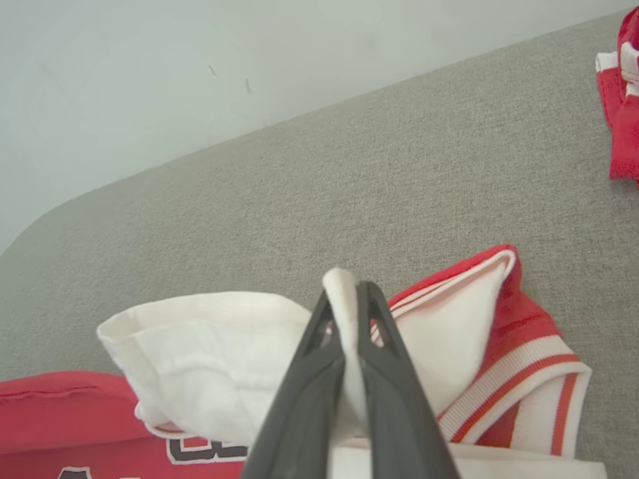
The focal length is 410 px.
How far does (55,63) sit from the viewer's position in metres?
0.58

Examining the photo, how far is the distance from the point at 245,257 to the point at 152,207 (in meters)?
0.20

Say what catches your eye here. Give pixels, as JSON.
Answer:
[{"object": "white sleeve fabric", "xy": [341, 285]}]

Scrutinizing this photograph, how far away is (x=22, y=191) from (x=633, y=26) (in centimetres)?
93.4

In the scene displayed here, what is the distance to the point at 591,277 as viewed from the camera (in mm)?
156

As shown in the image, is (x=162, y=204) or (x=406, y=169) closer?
(x=406, y=169)

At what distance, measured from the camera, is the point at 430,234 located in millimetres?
209

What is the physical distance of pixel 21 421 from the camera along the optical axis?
0.24m

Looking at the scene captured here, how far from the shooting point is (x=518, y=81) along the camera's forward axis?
0.25m

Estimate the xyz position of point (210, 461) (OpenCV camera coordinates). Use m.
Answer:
(-0.051, 0.104, 0.194)

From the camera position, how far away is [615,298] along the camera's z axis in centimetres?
14.7

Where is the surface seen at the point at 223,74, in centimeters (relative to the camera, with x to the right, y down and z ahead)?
(-12.2, -21.2, 54.8)

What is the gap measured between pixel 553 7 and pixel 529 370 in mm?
408

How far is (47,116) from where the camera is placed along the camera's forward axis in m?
0.66

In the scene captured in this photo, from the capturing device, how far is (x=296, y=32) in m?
0.48

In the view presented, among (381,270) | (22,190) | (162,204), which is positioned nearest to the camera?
(381,270)

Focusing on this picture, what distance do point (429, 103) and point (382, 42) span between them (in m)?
0.23

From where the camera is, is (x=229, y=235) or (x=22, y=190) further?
(x=22, y=190)
